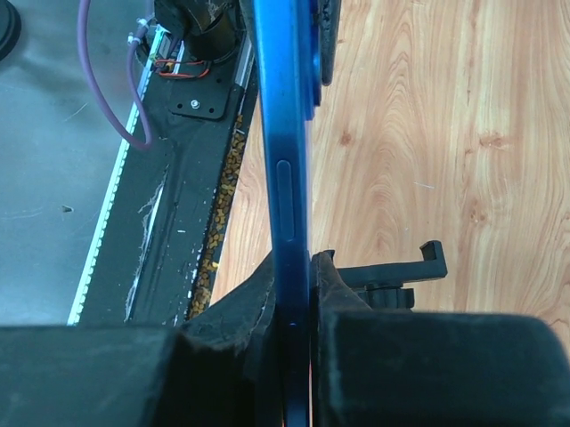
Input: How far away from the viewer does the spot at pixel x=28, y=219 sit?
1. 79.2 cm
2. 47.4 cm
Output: 2. 47.4 cm
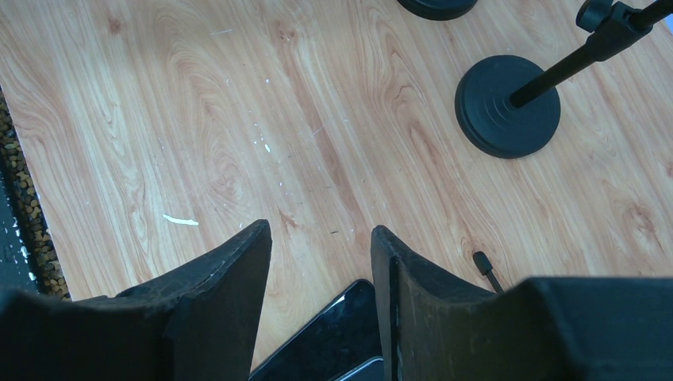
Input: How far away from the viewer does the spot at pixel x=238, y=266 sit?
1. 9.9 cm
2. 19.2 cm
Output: 1. 9.9 cm
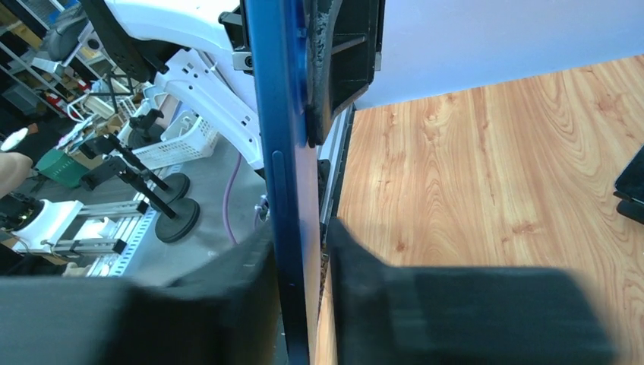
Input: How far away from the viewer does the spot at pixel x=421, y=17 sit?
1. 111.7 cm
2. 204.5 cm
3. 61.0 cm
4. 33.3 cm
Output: 3. 61.0 cm
